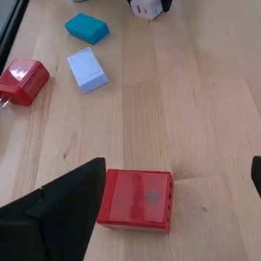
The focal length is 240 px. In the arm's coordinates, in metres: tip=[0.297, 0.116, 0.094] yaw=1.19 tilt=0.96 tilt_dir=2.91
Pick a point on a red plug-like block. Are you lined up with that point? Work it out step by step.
Red plug-like block: pixel (138, 200)
Going straight down, the gripper lands at: (200, 223)
Offset right in the image ≈ -0.045 m
Offset up in the image ≈ 0.013 m
Image right, in the arm's axes = (cos(yaw), sin(yaw)) = (cos(1.19), sin(1.19)) = (0.372, 0.928)
Image up, in the arm's axes = (-sin(yaw), cos(yaw)) = (-0.928, 0.372)
Move = offset right * image right + offset up * image up = -0.045 * (0.372, 0.928) + 0.013 * (-0.928, 0.372) = (-0.029, -0.037) m
Goal = tip + move = (0.297, 0.116) + (-0.029, -0.037) = (0.268, 0.079) m
Distance to move = sqrt((-0.029)^2 + (-0.037)^2) = 0.047 m
Lined up (within 0.02 m)? 0.047 >= 0.02, so no
